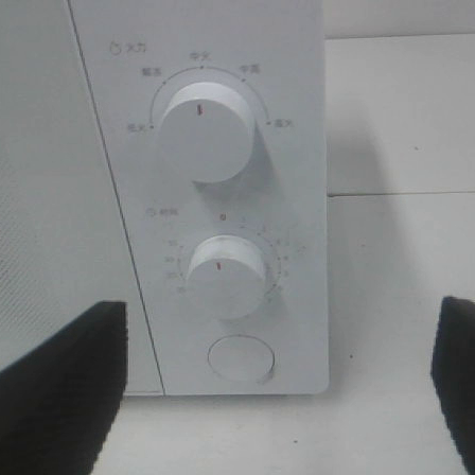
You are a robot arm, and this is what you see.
[request] How long would a straight line from the round button near x=240, y=357 to the microwave near x=134, y=140 be?
1: 131 mm
2: 60 mm
3: 27 mm
4: 287 mm
[reply] 1
[request] How wide does the hand have to open to take the round button near x=240, y=357?
1: 7 mm
2: 12 mm
3: 35 mm
4: 20 mm
[reply] 3
